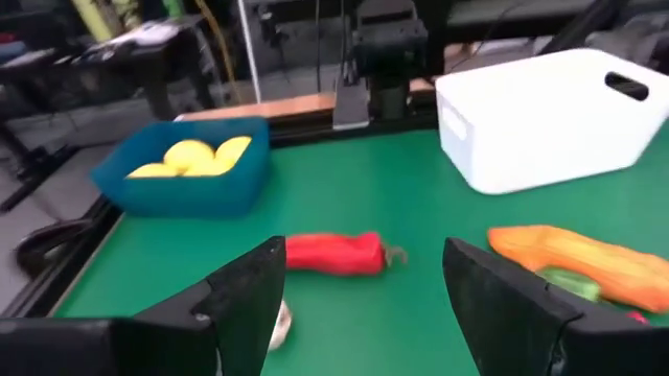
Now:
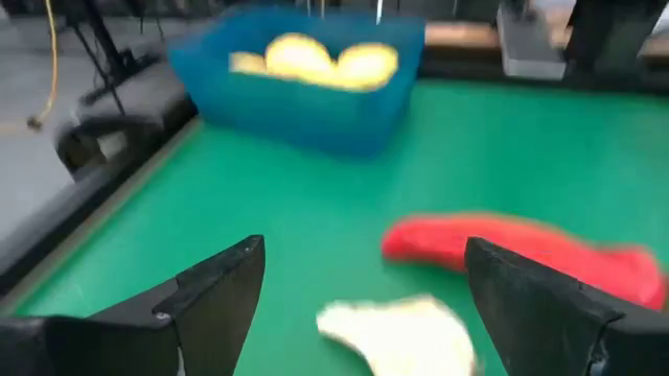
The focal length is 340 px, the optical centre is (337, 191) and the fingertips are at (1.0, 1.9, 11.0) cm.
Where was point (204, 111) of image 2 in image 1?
[125, 208]
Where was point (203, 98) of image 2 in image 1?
[121, 200]
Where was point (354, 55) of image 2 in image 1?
[226, 146]
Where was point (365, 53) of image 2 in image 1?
[232, 143]
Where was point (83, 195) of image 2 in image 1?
[42, 287]
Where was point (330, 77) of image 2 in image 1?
[210, 164]
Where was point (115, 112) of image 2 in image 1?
[51, 221]
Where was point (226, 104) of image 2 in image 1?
[139, 200]
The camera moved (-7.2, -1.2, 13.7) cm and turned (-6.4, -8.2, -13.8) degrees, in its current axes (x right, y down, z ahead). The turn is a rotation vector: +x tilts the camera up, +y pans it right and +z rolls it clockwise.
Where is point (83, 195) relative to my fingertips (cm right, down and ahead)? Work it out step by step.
In image 1: (42, 287)
Lens distortion: small, but there's too little parallax to triangulate reliably
Depth ≈ 23.1 cm
Right of the camera ≈ -17.5 cm
Down from the camera ≈ 0.3 cm
From the fingertips = (right, down, depth) - fingertips = (-17.5, 0.3, 23.1) - (1.0, 1.9, 11.0) = (-18.5, -1.6, 12.1) cm
Is that point where the fingertips would close? no
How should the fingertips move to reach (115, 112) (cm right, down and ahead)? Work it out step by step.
In image 1: (51, 221)
Lens distortion: small, but there's too little parallax to triangulate reliably
Depth ≈ 27.1 cm
Right of the camera ≈ -17.9 cm
Down from the camera ≈ -6.4 cm
From the fingertips = (right, down, depth) - fingertips = (-17.9, -6.4, 27.1) - (1.0, 1.9, 11.0) = (-18.9, -8.3, 16.1) cm
Is that point where the fingertips would close? no
